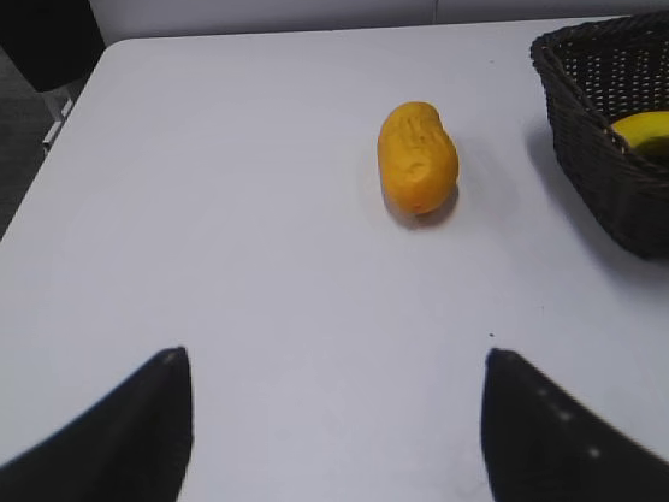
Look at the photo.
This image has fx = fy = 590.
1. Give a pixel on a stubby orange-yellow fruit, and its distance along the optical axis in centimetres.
(418, 159), 45 cm
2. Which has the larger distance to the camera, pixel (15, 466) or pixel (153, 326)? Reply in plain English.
In this photo, of pixel (15, 466) and pixel (153, 326), the more distant one is pixel (153, 326).
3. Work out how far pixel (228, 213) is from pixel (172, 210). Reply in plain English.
As the crow flies, pixel (228, 213) to pixel (172, 210) is 5 cm.
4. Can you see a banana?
Yep.
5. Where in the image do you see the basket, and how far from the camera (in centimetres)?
(611, 179), 40 cm
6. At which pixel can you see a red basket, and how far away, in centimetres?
I can't find the red basket in this picture.
